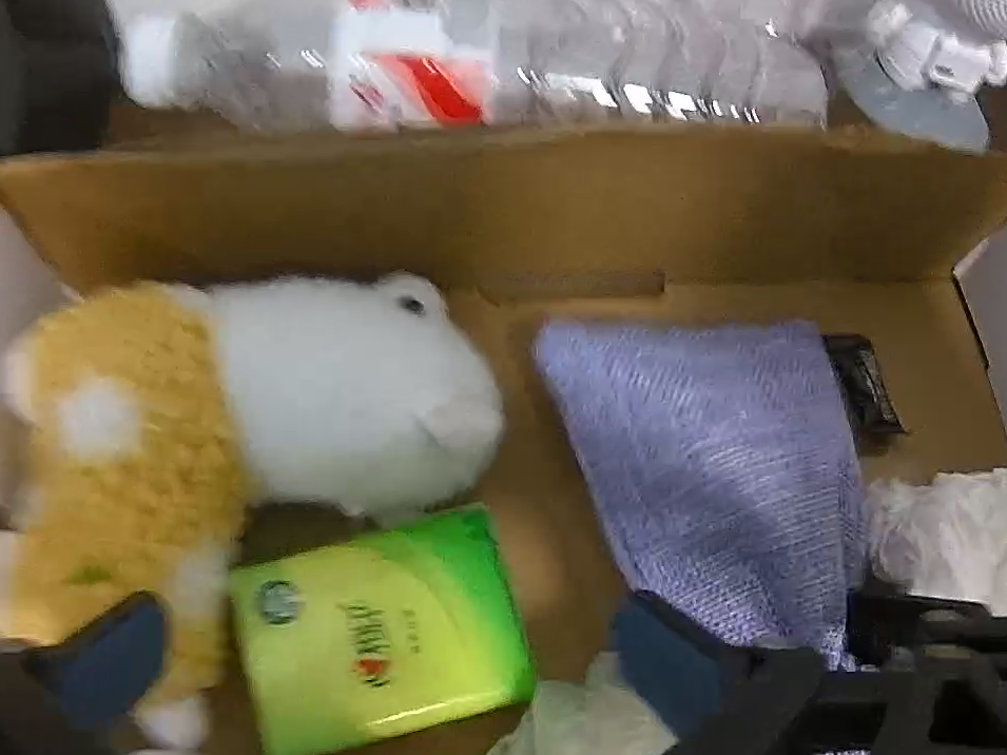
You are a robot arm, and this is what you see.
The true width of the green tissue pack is 6.6 centimeters.
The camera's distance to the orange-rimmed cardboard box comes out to 19.6 centimeters.
